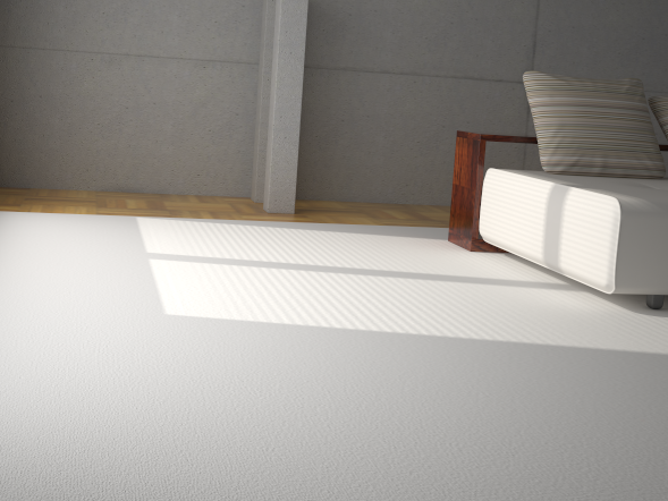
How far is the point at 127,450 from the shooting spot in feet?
8.23

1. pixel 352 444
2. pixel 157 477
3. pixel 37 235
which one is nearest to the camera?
pixel 157 477

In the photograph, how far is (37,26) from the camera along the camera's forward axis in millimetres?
7563

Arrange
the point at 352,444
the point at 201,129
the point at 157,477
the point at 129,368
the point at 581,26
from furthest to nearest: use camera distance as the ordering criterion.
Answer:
the point at 581,26, the point at 201,129, the point at 129,368, the point at 352,444, the point at 157,477

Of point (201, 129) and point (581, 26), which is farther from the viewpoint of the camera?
point (581, 26)

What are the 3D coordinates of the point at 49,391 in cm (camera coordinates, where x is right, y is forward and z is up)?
(-83, 291, -41)

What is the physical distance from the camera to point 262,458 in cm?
253

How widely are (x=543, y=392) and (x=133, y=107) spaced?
5.33 m

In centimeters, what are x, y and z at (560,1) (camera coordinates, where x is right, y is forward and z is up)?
(194, 853, 213)

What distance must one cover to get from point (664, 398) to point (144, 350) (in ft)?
5.64

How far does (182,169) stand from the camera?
26.3 feet

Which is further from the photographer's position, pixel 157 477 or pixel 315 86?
pixel 315 86

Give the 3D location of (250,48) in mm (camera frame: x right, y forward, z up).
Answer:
(-677, 7979, 1632)

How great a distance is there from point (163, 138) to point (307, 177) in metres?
1.23

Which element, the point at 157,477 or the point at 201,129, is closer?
the point at 157,477

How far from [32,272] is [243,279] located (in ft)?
3.20

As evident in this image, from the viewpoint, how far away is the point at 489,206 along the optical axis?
5933mm

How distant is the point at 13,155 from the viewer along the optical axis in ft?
25.2

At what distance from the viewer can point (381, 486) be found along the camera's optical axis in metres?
2.41

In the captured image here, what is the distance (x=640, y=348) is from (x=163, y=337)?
1.84m

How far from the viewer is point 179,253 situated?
5.35 meters

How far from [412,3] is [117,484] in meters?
6.56

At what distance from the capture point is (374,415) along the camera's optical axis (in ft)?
9.61
